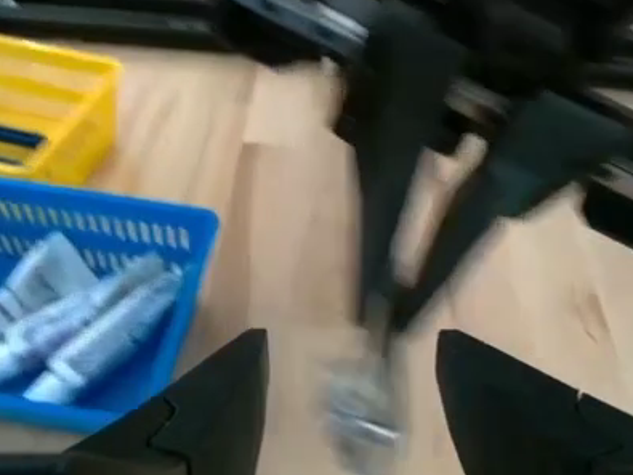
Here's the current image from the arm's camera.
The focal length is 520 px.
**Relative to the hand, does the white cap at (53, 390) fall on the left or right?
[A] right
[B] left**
B

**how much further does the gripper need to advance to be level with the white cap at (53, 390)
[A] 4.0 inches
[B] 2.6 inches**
A

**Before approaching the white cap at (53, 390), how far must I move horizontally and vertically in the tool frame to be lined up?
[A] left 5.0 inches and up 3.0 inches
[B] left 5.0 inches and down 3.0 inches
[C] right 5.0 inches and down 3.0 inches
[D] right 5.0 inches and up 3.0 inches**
B

